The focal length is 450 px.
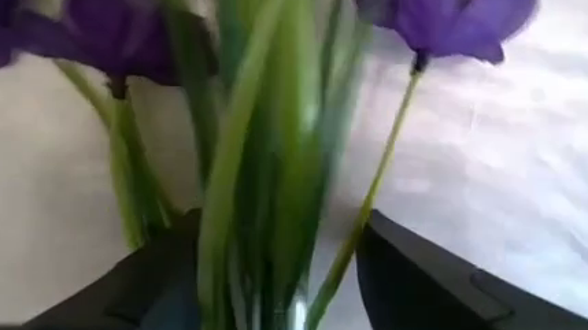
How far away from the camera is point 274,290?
0.338 feet

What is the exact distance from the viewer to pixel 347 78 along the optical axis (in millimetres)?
101

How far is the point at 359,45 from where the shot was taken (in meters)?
0.100

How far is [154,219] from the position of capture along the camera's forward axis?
10.2 cm

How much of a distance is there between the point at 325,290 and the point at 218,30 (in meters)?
0.066

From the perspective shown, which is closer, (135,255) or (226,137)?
(135,255)

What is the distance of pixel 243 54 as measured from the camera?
0.095 metres

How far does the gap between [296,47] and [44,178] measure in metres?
0.066

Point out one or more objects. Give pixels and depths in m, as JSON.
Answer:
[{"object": "purple-bloomed artificial spray", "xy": [262, 171], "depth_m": 0.100}]

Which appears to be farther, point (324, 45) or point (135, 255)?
point (324, 45)

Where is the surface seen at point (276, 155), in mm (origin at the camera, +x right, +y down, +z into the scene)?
(-4, -2, 99)

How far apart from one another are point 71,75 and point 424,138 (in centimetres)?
8.2

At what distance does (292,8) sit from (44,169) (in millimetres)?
67

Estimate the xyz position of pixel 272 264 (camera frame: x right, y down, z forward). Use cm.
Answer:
(-0.5, 2.3, 10.2)

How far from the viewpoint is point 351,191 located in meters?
0.107

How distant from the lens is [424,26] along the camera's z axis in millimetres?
99

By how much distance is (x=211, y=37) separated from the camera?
0.315 feet
